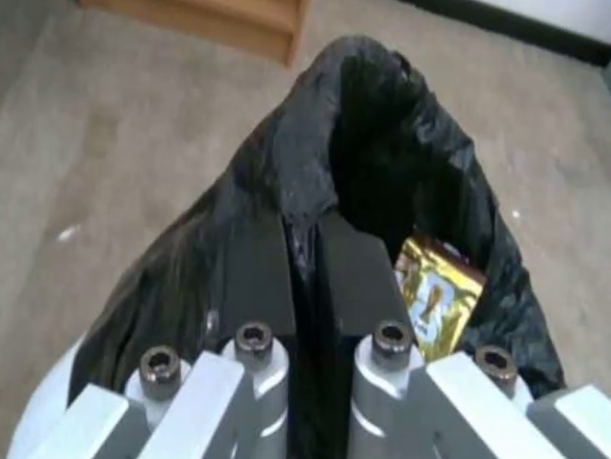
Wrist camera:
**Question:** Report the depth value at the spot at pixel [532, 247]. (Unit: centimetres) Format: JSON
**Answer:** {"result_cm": 82.5}

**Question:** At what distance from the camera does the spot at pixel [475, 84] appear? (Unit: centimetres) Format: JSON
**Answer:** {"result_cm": 106.3}

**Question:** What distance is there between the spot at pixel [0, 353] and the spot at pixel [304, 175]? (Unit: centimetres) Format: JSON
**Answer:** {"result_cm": 48.4}

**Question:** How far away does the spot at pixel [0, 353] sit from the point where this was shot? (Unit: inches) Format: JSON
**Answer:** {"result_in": 18.4}

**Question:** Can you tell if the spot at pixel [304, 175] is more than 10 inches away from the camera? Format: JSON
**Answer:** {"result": false}

